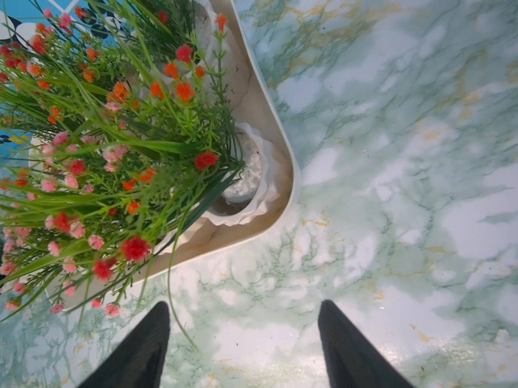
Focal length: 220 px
The left/right displacement of the white pot at (x=225, y=213) relative to the tool tip is 13mm to the left.
Along the tool axis, the white pot at (x=225, y=213) sits beyond the tool tip by 98mm.
